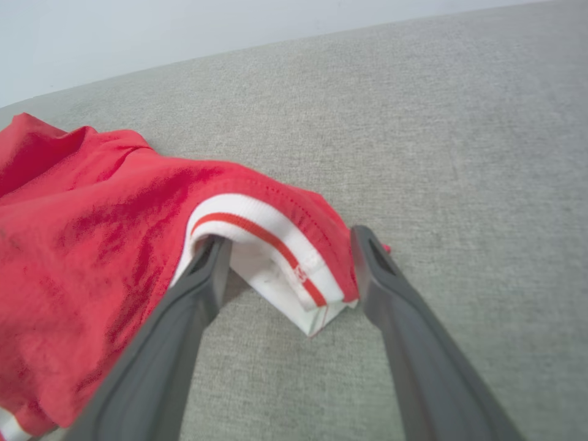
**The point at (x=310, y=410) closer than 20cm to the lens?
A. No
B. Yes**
B.

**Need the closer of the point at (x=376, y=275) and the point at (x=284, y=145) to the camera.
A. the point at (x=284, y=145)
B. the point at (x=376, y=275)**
B.

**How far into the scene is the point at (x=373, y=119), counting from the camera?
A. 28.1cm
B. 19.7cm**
B.

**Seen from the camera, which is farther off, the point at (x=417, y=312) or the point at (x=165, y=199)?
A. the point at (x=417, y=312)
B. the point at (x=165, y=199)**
B.

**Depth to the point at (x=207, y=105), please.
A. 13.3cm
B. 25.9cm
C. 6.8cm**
B.

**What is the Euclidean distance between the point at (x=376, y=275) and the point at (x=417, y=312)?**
1.4cm.

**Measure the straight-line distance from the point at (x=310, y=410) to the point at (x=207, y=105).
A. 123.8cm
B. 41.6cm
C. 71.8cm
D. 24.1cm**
D.

